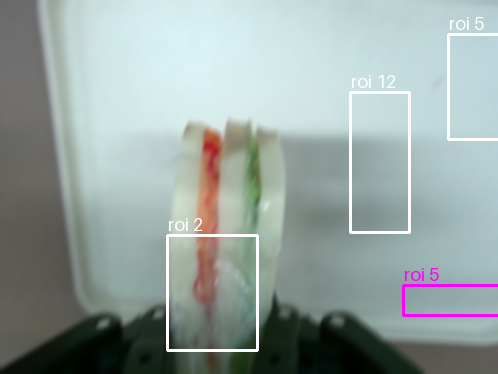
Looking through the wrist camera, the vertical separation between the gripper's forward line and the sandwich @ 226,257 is 0.038 m up.
